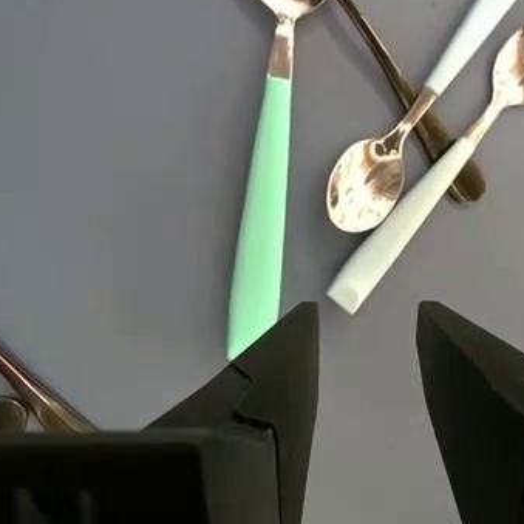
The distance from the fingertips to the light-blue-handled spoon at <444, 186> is 0.12 m.
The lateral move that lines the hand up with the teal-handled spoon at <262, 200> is 0.04 m to the left.
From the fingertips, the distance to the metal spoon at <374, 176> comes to 0.11 m.
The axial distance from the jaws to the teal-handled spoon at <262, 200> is 0.10 m.
